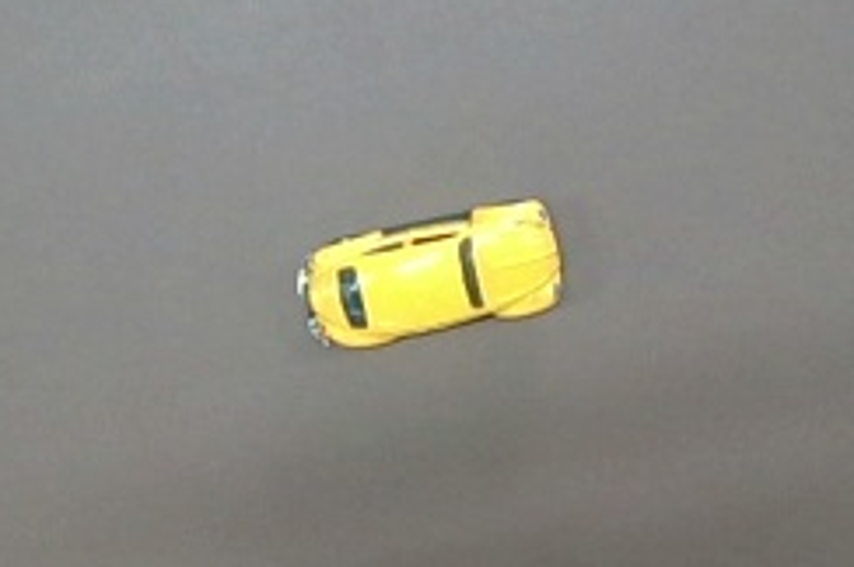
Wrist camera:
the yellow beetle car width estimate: 45 millimeters
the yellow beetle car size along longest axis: 108 millimeters
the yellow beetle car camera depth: 551 millimeters
